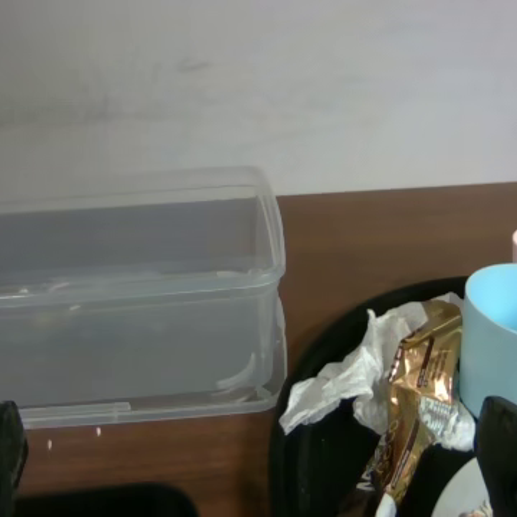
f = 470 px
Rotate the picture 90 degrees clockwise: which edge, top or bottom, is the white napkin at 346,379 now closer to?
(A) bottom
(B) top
A
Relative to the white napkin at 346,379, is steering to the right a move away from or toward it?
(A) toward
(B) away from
A
